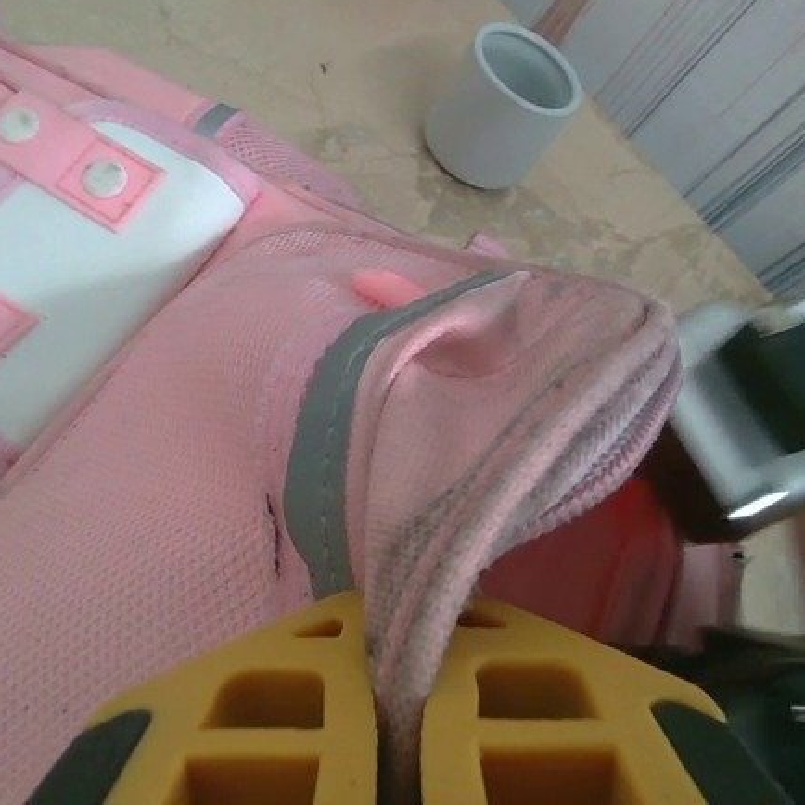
[request] Guess the length of the cup. Give it in mm. Answer in a sentence.
[reply] The overall length of the cup works out to 102 mm.
[request] Do you know how wide the cup is in mm? Tell me briefly.
[reply] The true width of the cup is 71 mm.
[request] Who is nearer to the camera, the cup or the bag? Answer in a sentence.
[reply] Of the two, the cup and the bag, the one nearest the camera is the bag.
[request] Between the cup at (516, 71) and the bag at (364, 407), what's the distance in mm? Answer in a sentence.
[reply] As the crow flies, the cup at (516, 71) to the bag at (364, 407) is 403 mm.
